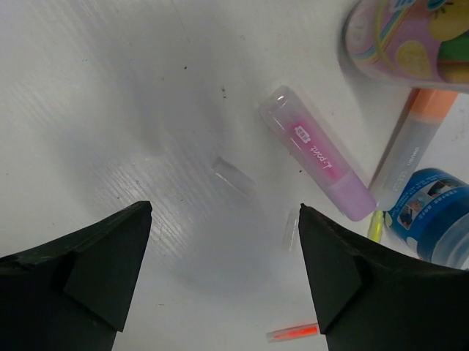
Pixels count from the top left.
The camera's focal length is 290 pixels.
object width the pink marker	2.3cm.
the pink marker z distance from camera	16.4cm.
